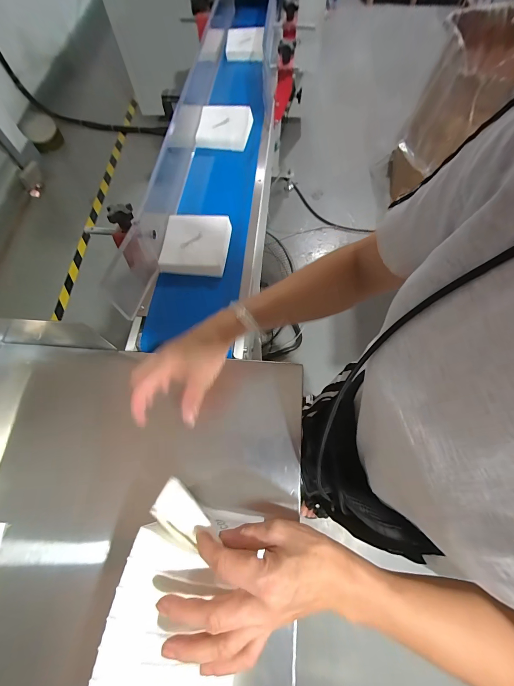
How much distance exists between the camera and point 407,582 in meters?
0.245

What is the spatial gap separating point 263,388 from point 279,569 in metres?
0.238

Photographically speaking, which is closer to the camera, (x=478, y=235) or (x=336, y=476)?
(x=478, y=235)

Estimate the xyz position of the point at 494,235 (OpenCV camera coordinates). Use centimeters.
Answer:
(14.2, -6.4, 17.2)

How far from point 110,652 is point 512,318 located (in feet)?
1.266

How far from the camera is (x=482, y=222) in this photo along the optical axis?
17.4cm

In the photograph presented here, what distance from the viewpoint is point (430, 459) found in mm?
209

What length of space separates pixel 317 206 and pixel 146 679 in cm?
202.6

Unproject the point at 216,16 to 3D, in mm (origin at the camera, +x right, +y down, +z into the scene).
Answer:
(-111, -895, 785)

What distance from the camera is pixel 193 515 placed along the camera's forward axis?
0.279 metres

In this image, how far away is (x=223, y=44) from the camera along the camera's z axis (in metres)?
0.846

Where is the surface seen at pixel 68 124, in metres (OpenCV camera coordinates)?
(-1.278, -1.480, 1.937)

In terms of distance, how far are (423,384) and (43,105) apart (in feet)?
9.564

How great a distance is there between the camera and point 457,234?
18.6 centimetres

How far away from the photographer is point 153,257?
517 mm

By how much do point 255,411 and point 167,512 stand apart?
0.184 metres

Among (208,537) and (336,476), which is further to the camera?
(336,476)

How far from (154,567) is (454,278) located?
0.342m

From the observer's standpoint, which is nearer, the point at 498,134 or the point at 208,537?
the point at 498,134

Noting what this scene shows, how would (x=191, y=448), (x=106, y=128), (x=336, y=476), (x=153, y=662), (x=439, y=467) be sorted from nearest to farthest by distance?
1. (x=439, y=467)
2. (x=153, y=662)
3. (x=336, y=476)
4. (x=191, y=448)
5. (x=106, y=128)

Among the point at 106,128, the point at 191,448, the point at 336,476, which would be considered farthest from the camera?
the point at 106,128

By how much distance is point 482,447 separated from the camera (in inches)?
7.01

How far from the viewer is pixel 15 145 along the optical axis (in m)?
1.728
